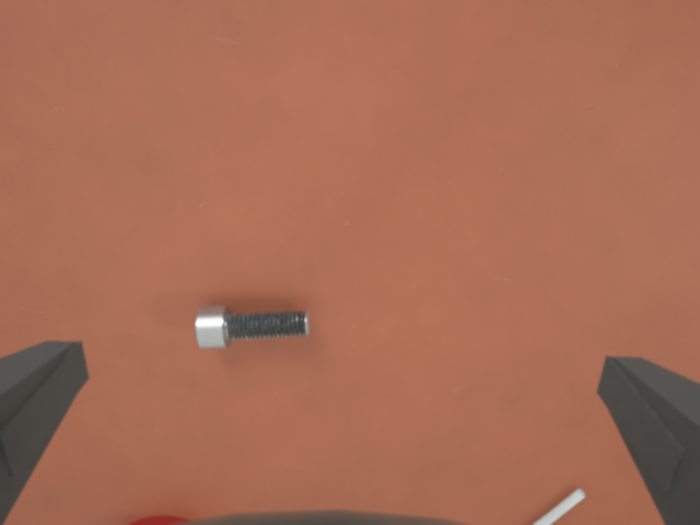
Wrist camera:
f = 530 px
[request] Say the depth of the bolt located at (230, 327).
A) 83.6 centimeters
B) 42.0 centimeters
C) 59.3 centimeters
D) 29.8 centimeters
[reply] D
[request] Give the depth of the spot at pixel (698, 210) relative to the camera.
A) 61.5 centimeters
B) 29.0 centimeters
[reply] B
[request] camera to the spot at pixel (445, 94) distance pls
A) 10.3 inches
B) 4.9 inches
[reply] A
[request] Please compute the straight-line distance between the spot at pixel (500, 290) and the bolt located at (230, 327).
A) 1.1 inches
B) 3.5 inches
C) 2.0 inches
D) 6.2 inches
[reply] D
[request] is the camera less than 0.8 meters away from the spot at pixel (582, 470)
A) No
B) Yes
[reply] B
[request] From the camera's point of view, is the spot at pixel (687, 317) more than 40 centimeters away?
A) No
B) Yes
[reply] A
